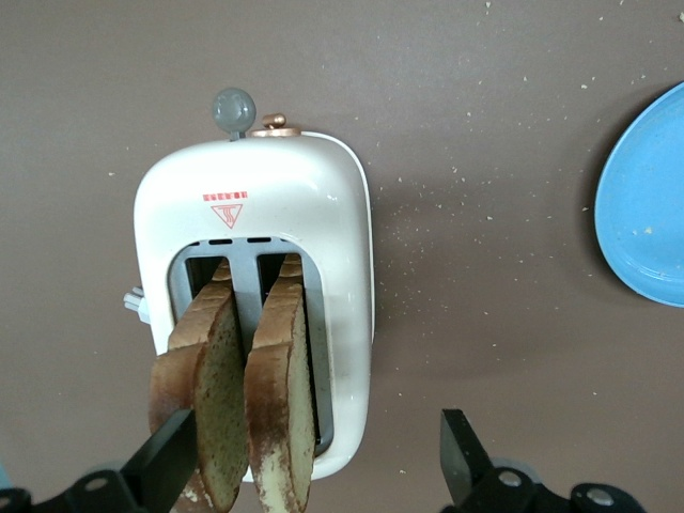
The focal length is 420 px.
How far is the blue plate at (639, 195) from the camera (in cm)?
35.6
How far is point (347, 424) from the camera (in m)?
0.26
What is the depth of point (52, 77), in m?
0.36
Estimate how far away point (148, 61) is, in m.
0.35
